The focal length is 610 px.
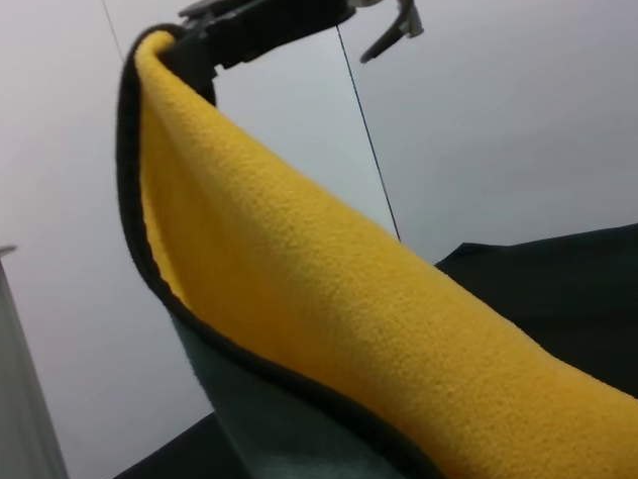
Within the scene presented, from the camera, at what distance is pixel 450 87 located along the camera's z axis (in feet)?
2.64

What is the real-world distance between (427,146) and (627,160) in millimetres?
241

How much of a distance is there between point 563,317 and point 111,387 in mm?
404

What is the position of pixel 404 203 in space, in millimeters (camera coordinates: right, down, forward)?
(121, -51, 875)

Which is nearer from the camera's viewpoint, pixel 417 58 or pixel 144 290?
pixel 144 290

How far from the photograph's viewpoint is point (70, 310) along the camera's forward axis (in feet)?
1.71

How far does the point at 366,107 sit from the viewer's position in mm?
866

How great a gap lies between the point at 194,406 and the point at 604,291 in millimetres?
404

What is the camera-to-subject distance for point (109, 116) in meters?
0.58

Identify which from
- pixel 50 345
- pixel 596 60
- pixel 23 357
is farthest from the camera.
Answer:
pixel 596 60

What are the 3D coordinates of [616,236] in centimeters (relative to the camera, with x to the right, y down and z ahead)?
(35.4, -0.3, 74.4)

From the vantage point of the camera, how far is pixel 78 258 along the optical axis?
53.4 cm

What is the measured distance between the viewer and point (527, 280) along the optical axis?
0.69 meters

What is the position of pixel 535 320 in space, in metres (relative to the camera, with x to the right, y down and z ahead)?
(0.197, 0.074, 0.567)

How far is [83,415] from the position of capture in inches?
20.32

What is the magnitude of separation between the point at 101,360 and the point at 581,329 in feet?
1.34

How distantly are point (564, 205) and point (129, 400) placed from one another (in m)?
0.56

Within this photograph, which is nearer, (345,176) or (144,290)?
(144,290)

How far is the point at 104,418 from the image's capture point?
0.53 meters

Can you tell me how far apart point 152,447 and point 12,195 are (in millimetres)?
251

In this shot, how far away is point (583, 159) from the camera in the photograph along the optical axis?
759 millimetres

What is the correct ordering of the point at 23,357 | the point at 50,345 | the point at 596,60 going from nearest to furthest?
1. the point at 23,357
2. the point at 50,345
3. the point at 596,60
